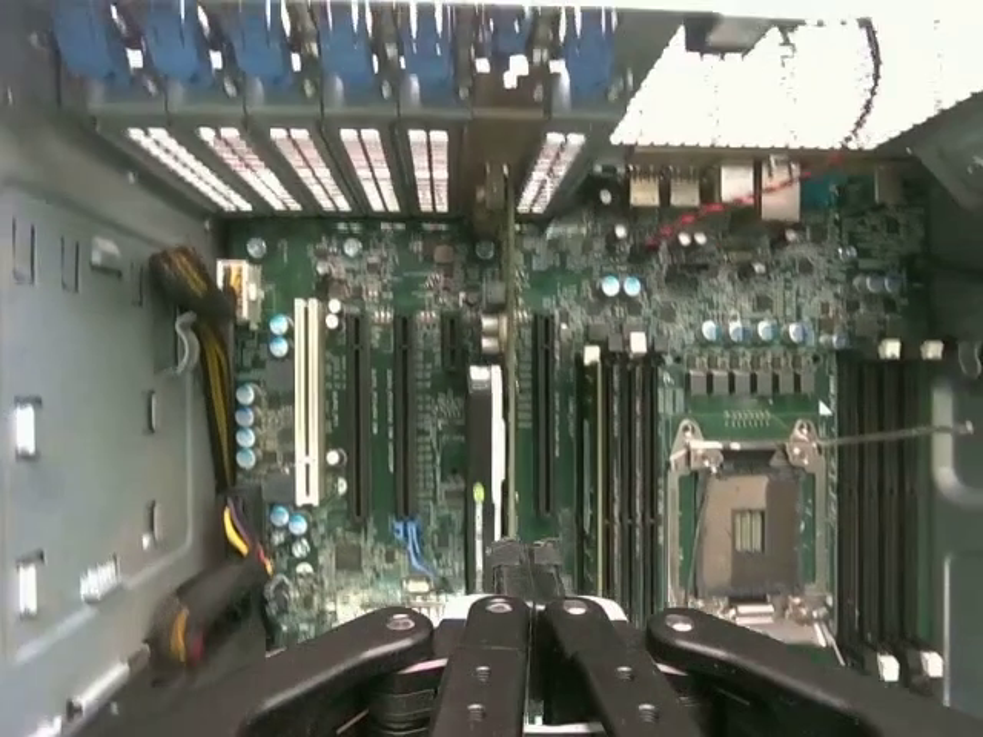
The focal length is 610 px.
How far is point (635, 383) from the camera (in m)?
0.270
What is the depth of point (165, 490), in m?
0.216
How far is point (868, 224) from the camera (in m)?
0.284
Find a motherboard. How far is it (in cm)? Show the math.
Location: (602, 380)
Opposite edges: (235, 417), (835, 400)
Size in pixels = sqrt((835 - 235)^2 + (417 - 400)^2) = 600 px
True size: about 27.2 cm
Distance = focal length * true size / size in pixels = 610 * 27.2 / 600 = 27.7 cm
